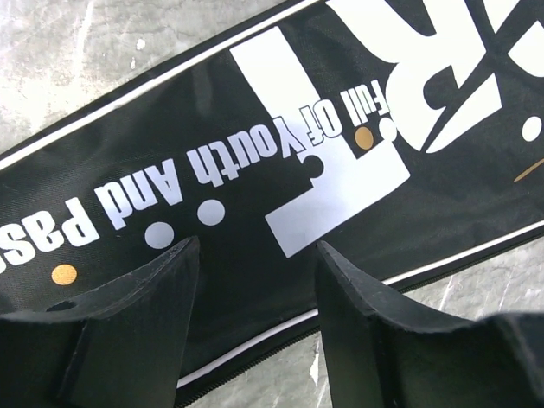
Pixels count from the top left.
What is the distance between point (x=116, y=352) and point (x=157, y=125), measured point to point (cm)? 11 centimeters.
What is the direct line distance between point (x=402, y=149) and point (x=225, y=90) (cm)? 10 centimeters.
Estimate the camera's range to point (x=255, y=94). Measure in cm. 16 centimeters.
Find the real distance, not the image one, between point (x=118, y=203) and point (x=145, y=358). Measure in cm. 8 centimeters.
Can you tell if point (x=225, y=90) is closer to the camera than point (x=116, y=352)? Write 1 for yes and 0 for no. 0
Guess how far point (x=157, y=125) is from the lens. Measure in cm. 15 centimeters.
